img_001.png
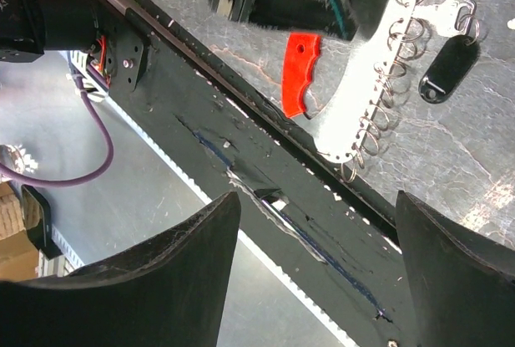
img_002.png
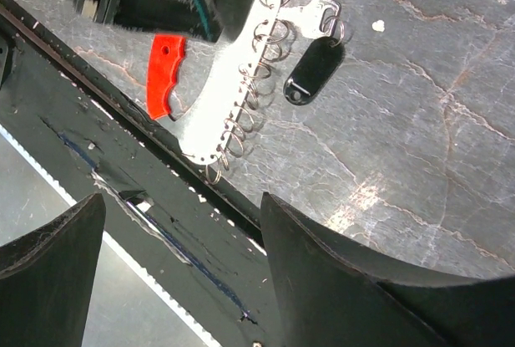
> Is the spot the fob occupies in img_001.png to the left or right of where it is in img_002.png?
right
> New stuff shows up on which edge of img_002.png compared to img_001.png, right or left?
right
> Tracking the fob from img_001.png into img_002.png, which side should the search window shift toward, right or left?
left
